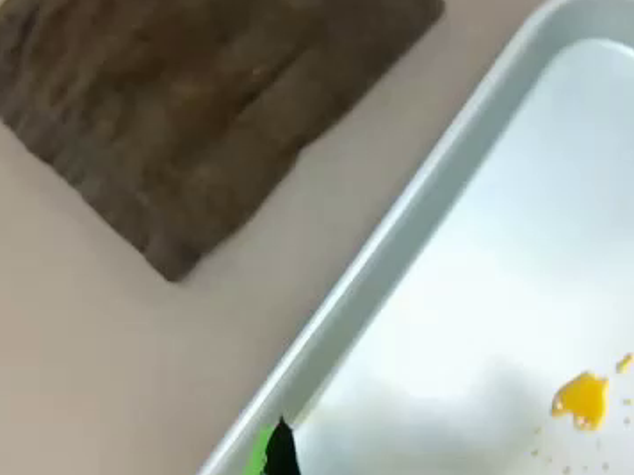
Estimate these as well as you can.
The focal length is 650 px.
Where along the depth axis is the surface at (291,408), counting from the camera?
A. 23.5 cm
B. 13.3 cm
A

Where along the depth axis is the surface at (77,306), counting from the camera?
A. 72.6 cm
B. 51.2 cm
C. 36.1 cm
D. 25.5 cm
D

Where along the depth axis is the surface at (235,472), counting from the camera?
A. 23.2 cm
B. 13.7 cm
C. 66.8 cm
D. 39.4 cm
A

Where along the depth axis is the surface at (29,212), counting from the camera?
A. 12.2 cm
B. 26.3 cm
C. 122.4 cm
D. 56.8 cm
B

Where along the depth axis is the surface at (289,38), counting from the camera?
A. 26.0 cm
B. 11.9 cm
A

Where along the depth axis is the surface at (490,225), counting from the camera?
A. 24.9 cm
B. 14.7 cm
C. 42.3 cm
A

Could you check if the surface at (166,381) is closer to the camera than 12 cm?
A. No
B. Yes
A

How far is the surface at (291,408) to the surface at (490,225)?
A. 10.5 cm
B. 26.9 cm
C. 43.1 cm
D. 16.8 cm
A

